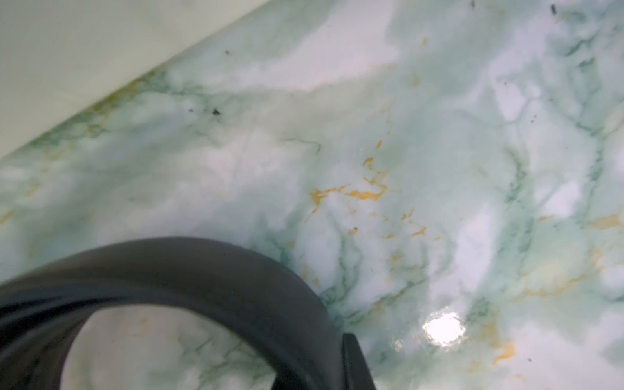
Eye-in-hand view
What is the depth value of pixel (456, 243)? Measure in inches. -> 3.9 in
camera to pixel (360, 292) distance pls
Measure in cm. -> 9.9 cm
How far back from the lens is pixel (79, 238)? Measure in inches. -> 3.8 in
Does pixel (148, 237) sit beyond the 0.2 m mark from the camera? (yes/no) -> No
